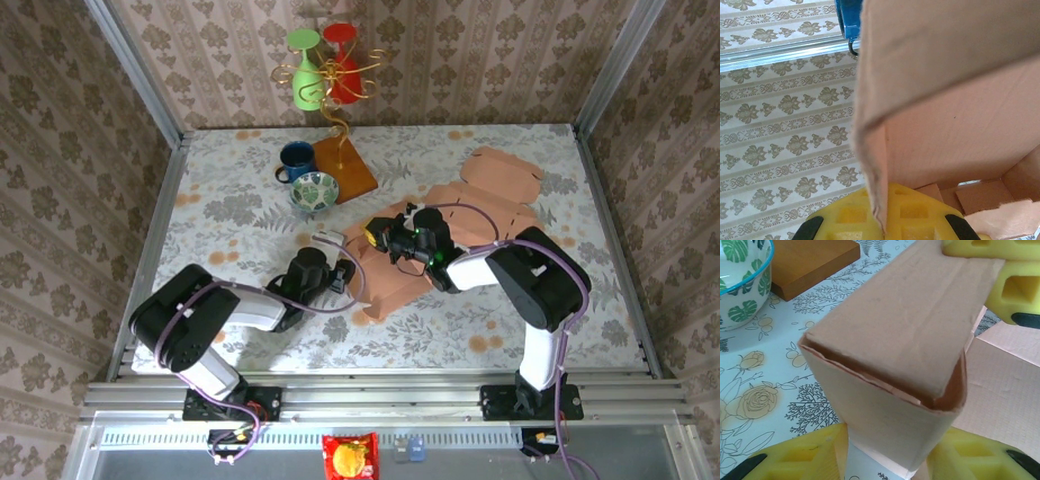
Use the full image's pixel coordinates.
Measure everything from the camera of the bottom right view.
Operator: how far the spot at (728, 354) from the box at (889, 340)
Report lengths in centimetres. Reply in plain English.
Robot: Roughly 17.7 cm in a straight line.
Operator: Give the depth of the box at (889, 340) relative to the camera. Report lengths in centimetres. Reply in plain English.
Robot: Its depth is about 4.6 cm.
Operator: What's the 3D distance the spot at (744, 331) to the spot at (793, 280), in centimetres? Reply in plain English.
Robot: roughly 6.8 cm
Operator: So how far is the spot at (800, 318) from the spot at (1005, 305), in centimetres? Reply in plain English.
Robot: Straight line: 17.6 cm.
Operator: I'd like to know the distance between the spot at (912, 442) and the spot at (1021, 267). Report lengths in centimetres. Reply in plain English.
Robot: My estimate is 6.6 cm.
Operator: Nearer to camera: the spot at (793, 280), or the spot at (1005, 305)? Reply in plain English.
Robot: The spot at (1005, 305) is in front.
